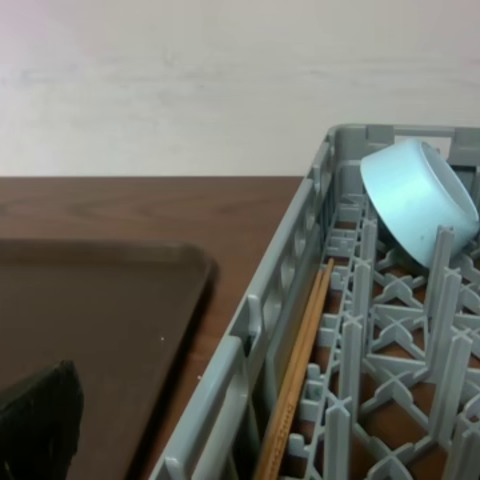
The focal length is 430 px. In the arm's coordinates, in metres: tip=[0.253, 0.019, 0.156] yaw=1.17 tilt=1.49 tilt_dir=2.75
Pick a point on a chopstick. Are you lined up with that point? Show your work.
Chopstick: at (296, 367)
Going straight down, the gripper lands: below the image
Offset right in the image: about -0.003 m
Offset up in the image: about 0.143 m
Image right, in the arm's axes = (cos(yaw), sin(yaw)) = (cos(1.17), sin(1.17)) = (0.390, 0.921)
Image up, in the arm's axes = (-sin(yaw), cos(yaw)) = (-0.921, 0.390)
Move = offset right * image right + offset up * image up = -0.003 * (0.390, 0.921) + 0.143 * (-0.921, 0.390) = (-0.133, 0.053) m
Target = tip + move = (0.253, 0.019) + (-0.133, 0.053) = (0.120, 0.072) m
Length of the move = sqrt((-0.133)^2 + 0.053^2) = 0.143 m
Lined up (within 0.02 m)? 0.143 >= 0.02, so no
